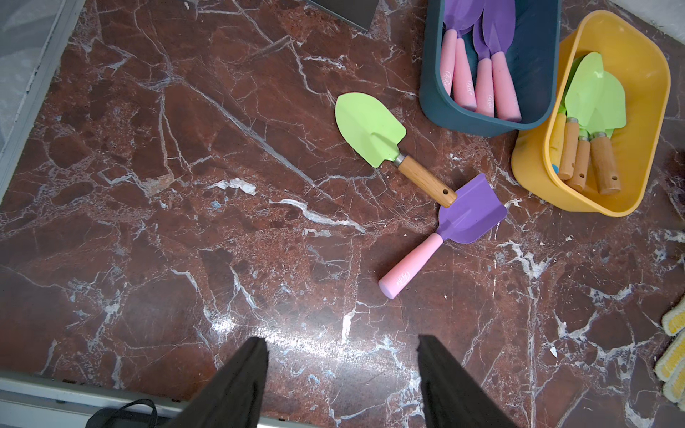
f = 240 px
Judging by eye, pixel <228, 255> is 28.3 cm from the camera.
Depth-wise, pixel <448, 131> exceeds pixel <334, 360> by 4.6 cm.
The distance between the lens and the loose purple shovel at <470, 211> is 33.2 cm.
The camera depth at the loose green shovel at <370, 130> is 32.1 cm.
From the lens, pixel <373, 93> is about 32.6 cm away.
Measured from the camera, pixel <463, 211> is 33.1 cm away.
